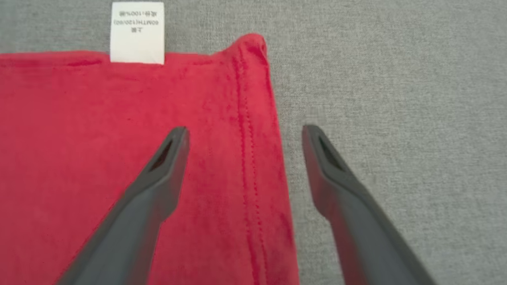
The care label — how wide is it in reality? 1.0 inches
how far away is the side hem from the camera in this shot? 5.1 inches
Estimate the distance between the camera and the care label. 5.6 inches
